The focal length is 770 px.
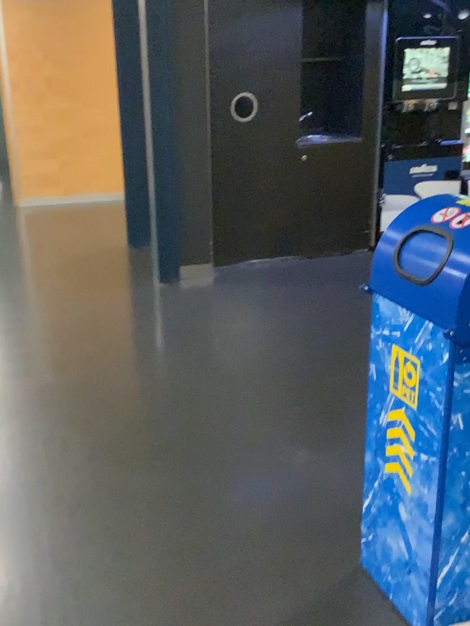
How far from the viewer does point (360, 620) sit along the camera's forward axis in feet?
6.74

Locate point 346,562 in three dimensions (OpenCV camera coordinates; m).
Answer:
(0.33, 0.75, 2.32)

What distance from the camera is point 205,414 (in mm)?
3256

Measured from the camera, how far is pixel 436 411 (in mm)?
1829

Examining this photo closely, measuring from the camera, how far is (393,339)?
1.85 meters

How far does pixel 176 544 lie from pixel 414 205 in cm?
125

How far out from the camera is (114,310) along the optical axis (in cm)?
460

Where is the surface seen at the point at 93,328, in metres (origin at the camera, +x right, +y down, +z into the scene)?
(-0.79, 0.09, 4.29)

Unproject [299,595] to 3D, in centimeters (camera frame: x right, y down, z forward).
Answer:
(18, 80, 216)

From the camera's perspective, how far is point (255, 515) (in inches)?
99.8

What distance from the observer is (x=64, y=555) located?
2.33 m

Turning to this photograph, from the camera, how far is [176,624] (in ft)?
6.68

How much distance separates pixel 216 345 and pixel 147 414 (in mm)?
831

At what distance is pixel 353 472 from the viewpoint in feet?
9.18
